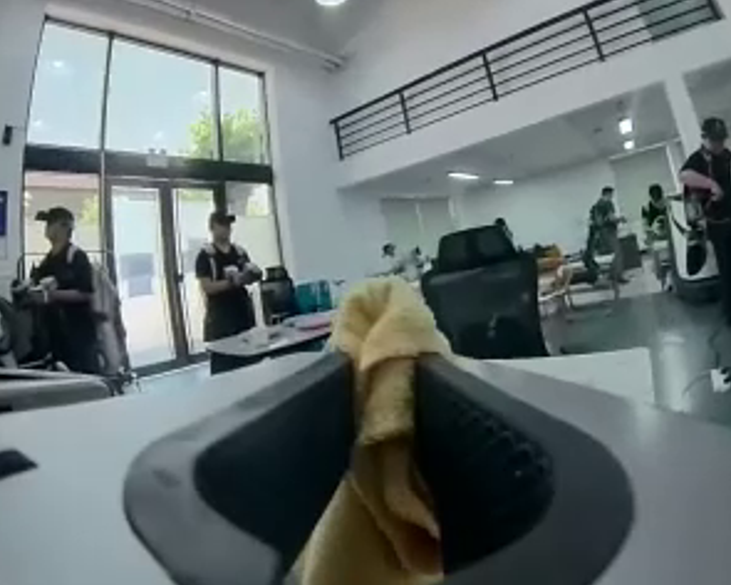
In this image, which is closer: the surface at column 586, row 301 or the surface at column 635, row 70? the surface at column 635, row 70
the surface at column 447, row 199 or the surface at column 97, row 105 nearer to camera the surface at column 97, row 105
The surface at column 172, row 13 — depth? 12.9 ft
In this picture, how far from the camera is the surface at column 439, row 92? 15.6 ft
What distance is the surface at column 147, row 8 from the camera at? 12.3 ft
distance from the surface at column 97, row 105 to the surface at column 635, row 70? 21.4 ft
